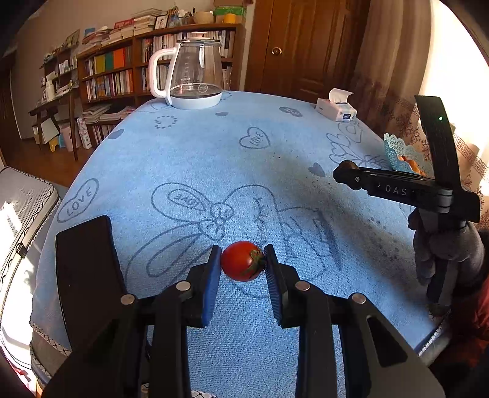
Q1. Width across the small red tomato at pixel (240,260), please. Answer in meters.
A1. That'd be about 0.027 m.

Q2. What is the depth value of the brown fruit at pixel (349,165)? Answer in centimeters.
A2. Estimated at 19.2 cm.

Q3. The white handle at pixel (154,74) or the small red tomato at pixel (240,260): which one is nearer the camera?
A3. That's the small red tomato.

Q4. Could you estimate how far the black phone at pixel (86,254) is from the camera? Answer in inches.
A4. I'd say 5.1 in.

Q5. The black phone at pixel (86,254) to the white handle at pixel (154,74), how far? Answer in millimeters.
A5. They're about 417 mm apart.

